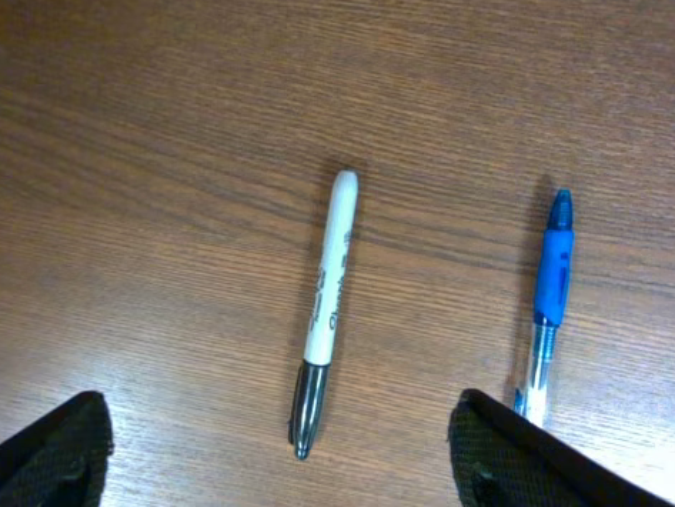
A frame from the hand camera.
The distance separating the blue pen from the fingertips is 5.8 inches.
